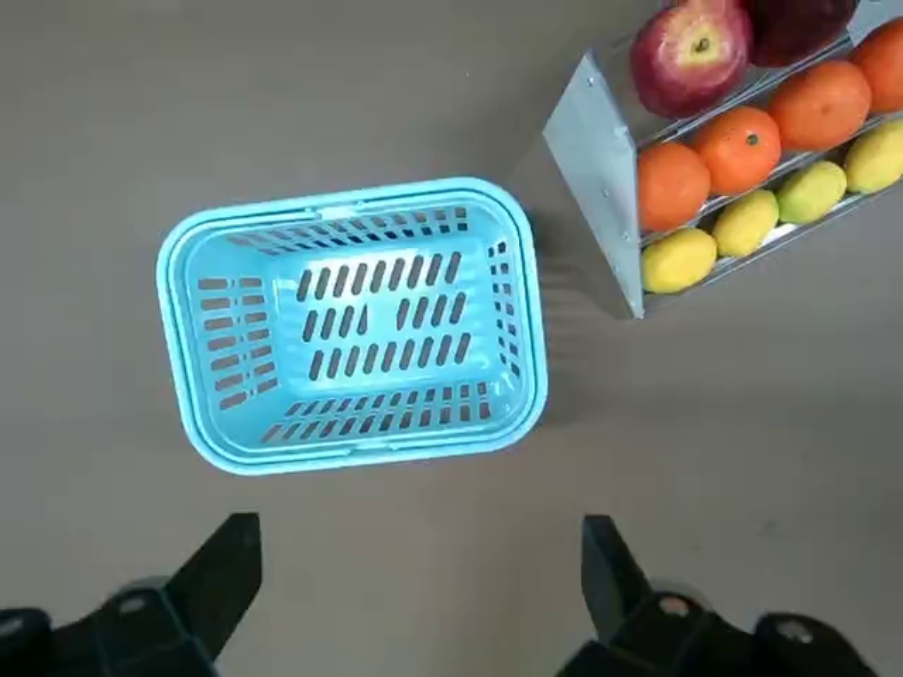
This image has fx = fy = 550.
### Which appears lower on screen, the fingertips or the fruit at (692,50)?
the fingertips

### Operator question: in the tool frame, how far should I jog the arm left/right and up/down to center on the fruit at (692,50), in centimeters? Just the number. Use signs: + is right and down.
[16.2, -22.0]

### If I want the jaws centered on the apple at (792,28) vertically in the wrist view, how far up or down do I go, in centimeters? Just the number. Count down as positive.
-23.7

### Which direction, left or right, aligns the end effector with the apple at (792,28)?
right

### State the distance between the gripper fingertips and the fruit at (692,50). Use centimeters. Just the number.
36.1

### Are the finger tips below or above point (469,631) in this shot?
above

